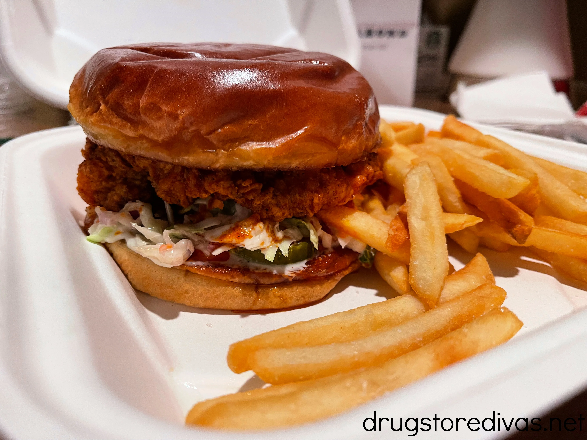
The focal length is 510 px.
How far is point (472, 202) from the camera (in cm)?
20.9
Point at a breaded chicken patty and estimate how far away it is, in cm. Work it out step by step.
Location: (223, 185)
Endpoints: (77, 178), (373, 182)
Apparent span = sqrt((373 - 77)^2 + (182 - 178)^2) = 296 px
Actual span ≈ 10.8 cm
Distance = focal length * actual span / apparent span = 510 * 10.8 / 296 = 18.6 cm
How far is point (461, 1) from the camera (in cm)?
51.7
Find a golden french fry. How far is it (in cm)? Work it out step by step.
Location: (354, 382)
Endpoints: (188, 422), (521, 326)
Apparent span = sqrt((521 - 188)^2 + (422 - 326)^2) = 347 px
Actual span ≈ 8.3 cm
Distance = focal length * actual span / apparent span = 510 * 8.3 / 347 = 12.2 cm
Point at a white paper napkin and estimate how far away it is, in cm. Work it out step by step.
Location: (513, 101)
Endpoints: (451, 99), (569, 102)
Apparent span = sqrt((569 - 451)^2 + (102 - 99)^2) = 118 px
Actual span ≈ 9.8 cm
Distance = focal length * actual span / apparent span = 510 * 9.8 / 118 = 42.4 cm
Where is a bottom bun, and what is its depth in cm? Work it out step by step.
Location: (218, 288)
Endpoints: (125, 274), (322, 297)
Apparent span = sqrt((322 - 125)^2 + (297 - 274)^2) = 198 px
Actual span ≈ 7.2 cm
Distance = focal length * actual span / apparent span = 510 * 7.2 / 198 = 18.5 cm
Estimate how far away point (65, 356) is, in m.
0.12
